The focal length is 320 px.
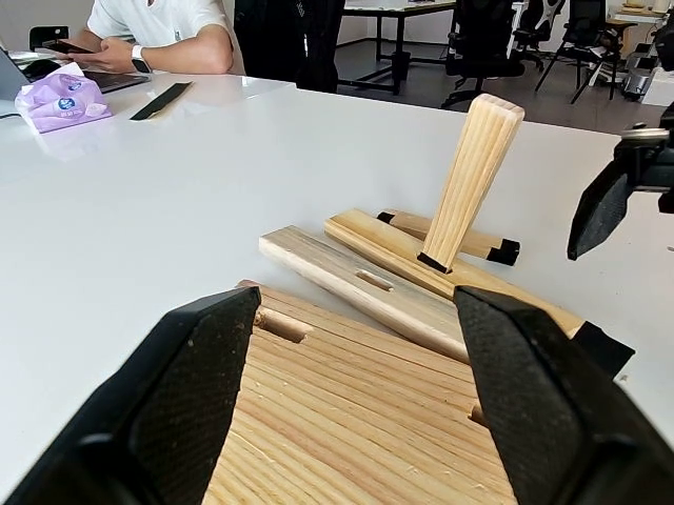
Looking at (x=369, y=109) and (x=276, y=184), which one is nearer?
(x=276, y=184)

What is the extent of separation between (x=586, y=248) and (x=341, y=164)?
0.322 meters

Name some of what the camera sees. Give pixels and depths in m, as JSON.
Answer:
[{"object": "purple packet", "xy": [47, 105], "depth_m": 0.511}]

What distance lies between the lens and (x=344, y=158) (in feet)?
1.446

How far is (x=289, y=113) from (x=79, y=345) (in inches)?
20.23

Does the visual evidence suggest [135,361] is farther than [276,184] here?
No

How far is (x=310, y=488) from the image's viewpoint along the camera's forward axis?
134mm

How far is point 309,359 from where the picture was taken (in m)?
0.180

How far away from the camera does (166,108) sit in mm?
611

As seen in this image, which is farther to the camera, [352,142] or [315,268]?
[352,142]

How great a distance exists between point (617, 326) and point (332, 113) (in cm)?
53.8

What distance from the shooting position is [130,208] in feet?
1.131

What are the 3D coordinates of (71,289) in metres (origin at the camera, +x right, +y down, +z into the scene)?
(-0.221, 0.013, 0.255)

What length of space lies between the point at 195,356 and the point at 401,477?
115 millimetres

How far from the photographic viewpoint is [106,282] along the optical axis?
261mm

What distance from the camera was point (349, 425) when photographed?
0.153 meters

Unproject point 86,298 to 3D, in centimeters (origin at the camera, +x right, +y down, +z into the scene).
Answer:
(-20.3, 1.9, 24.8)

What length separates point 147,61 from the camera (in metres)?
0.811
